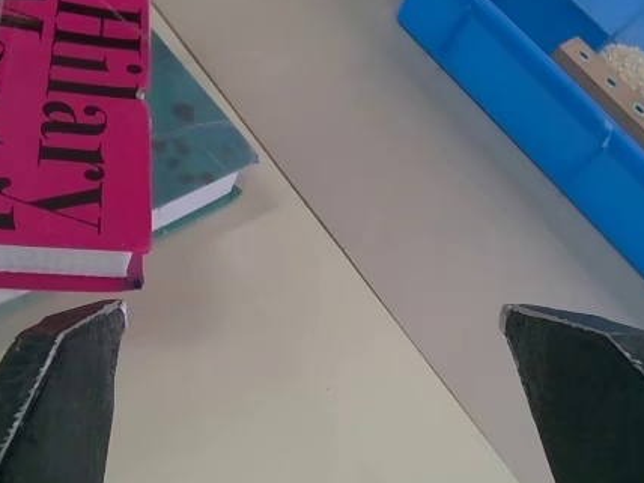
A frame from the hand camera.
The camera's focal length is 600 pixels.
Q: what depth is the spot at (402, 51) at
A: 45.7 centimeters.
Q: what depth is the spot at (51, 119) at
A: 22.4 centimeters.
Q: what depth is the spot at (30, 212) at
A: 20.2 centimeters.
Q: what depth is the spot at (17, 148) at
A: 21.2 centimeters.
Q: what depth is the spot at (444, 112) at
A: 44.2 centimeters.
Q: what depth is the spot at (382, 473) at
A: 28.1 centimeters.
